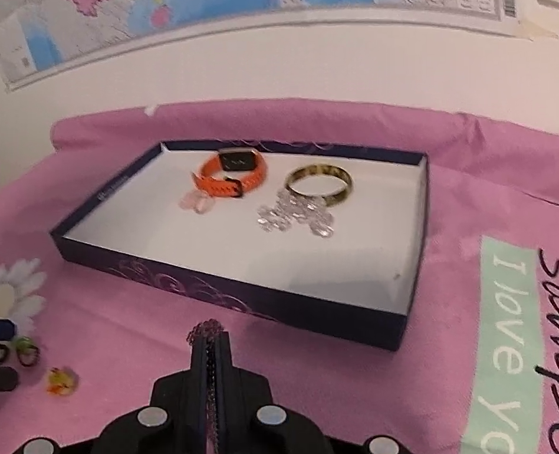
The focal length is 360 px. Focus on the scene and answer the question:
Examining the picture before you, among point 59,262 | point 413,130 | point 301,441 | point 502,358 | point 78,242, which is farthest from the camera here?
point 413,130

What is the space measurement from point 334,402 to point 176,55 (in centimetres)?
46.1

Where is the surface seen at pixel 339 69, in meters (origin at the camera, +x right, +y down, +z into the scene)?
(0.075, -0.178, 0.383)

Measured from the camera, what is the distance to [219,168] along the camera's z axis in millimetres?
377

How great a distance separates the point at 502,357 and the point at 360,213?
0.161 meters

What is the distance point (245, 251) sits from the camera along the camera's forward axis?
0.274 metres

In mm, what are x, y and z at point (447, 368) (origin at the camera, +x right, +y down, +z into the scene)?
(98, 75, 177)

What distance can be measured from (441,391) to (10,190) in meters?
0.625

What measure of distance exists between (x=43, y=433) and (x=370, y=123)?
40.9 centimetres

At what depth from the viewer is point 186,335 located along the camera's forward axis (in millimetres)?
217

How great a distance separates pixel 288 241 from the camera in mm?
278

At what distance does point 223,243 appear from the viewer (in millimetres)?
286

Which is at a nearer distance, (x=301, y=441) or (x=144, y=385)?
(x=301, y=441)

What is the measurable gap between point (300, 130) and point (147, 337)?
299 millimetres

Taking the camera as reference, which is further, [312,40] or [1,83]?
[1,83]

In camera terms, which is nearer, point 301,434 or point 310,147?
point 301,434

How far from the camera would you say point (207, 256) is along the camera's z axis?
275 mm

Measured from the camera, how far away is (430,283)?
229 mm

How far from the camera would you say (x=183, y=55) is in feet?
1.460

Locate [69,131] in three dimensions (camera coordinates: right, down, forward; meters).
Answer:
(-0.384, -0.190, 0.579)

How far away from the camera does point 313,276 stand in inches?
9.70

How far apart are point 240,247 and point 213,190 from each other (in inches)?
3.19

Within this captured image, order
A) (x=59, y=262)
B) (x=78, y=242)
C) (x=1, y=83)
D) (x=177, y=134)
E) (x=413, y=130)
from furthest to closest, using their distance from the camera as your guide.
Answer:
(x=1, y=83), (x=177, y=134), (x=413, y=130), (x=59, y=262), (x=78, y=242)
